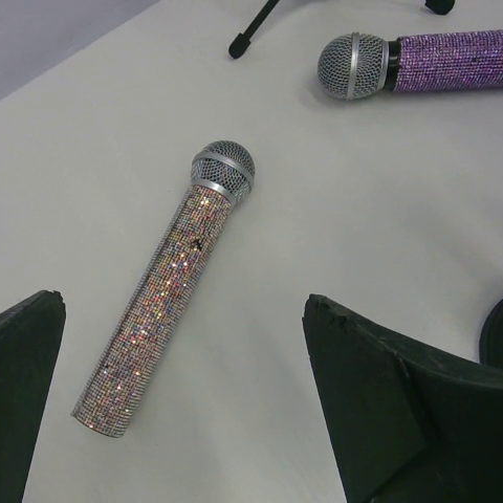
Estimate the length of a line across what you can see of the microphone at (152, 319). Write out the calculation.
True span: about 22.3 cm
Edge pixels: (98, 432), (236, 144)
Apparent span = sqrt((236 - 98)^2 + (432 - 144)^2) = 319 px
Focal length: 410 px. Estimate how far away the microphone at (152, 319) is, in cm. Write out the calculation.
Depth = focal length * true span / apparent span = 410 * 22.3 / 319 = 28.7 cm
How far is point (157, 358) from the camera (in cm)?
28.4
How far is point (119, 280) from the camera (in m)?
0.34
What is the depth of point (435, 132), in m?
0.32
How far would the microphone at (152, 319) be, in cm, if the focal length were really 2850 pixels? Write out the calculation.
Depth = focal length * true span / apparent span = 2850 * 22.3 / 319 = 199.2 cm
